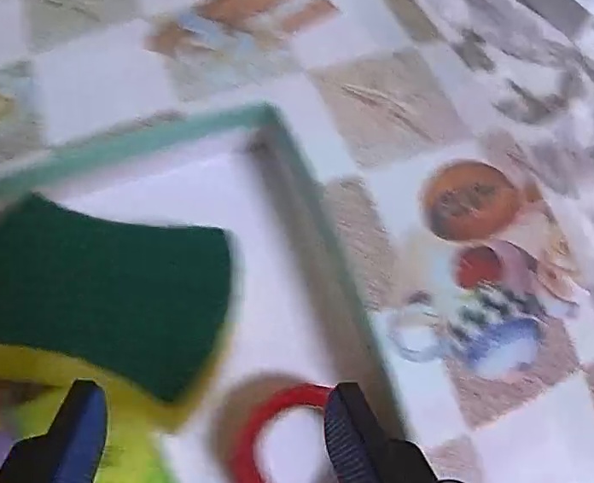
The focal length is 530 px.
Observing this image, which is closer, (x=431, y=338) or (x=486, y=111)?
(x=431, y=338)

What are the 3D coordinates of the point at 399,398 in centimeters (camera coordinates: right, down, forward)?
(3.7, 5.4, 17.6)

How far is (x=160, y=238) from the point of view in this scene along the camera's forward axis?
7.10 inches

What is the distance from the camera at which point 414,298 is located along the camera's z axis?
222 millimetres

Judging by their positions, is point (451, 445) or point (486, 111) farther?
point (486, 111)

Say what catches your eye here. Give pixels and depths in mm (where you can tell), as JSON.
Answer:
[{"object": "green-and-yellow sponge", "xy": [100, 287], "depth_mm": 161}, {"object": "red ring", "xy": [291, 460]}]

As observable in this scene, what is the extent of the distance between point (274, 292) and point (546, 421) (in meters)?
0.137

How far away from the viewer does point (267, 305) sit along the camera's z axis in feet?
0.692

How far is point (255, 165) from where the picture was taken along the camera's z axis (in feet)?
0.762

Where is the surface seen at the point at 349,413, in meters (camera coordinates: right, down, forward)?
(0.012, 0.035, 0.104)

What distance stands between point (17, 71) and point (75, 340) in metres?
0.178

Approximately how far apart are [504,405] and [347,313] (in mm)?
85

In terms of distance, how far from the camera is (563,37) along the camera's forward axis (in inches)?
11.66

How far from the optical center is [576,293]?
231mm

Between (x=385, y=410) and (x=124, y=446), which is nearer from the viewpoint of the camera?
(x=124, y=446)

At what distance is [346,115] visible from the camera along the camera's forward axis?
25.2 centimetres

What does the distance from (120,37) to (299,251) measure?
0.152m

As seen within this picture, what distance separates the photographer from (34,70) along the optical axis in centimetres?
24.4
